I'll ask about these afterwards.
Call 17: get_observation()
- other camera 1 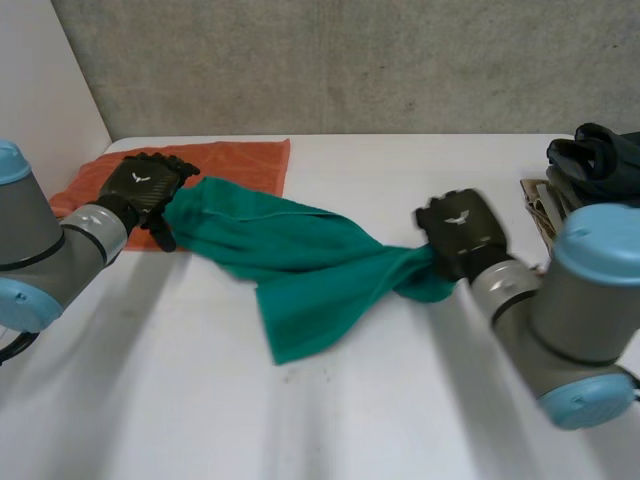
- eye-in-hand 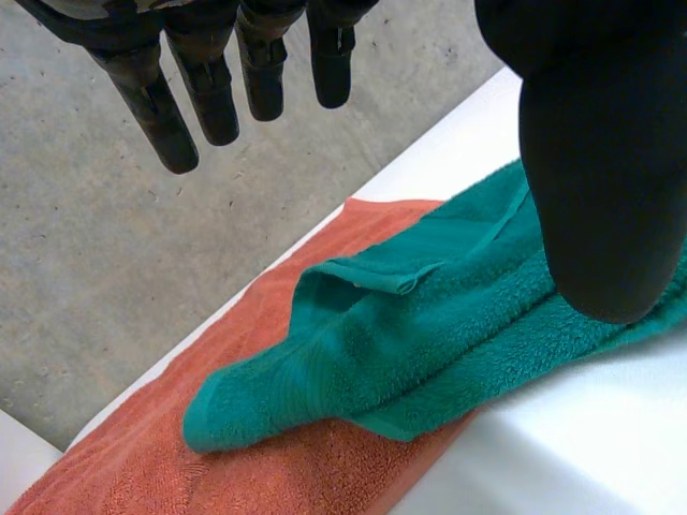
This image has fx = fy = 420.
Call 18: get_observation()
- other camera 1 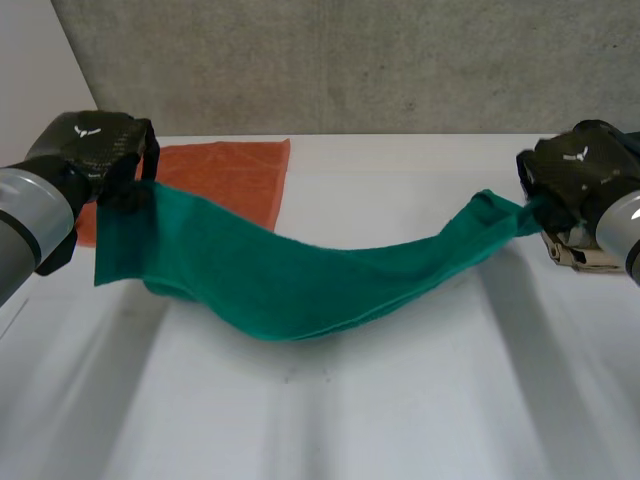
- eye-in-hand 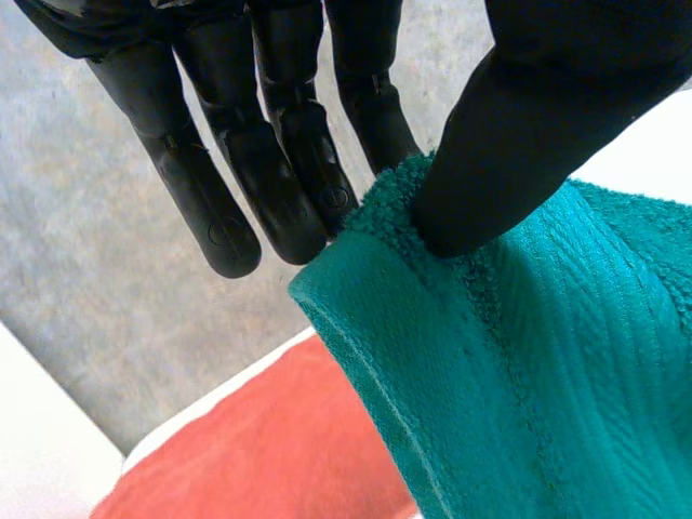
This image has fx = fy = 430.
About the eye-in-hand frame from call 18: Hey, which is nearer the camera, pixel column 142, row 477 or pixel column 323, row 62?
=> pixel column 142, row 477
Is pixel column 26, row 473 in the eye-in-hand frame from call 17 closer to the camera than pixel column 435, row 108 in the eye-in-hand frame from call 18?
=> yes
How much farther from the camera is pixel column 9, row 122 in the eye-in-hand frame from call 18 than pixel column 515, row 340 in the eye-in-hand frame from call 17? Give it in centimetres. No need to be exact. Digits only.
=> 35
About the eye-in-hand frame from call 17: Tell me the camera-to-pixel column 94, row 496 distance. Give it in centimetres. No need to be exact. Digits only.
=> 27
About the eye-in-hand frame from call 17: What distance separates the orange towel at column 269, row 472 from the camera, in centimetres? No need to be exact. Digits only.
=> 24
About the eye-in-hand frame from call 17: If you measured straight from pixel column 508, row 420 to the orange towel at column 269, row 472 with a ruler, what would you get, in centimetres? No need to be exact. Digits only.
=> 14
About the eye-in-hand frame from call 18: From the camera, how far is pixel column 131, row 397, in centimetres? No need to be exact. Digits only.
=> 66
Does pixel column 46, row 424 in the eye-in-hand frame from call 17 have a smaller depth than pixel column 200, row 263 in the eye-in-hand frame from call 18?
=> yes
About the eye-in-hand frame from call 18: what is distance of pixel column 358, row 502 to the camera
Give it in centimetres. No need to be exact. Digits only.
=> 35
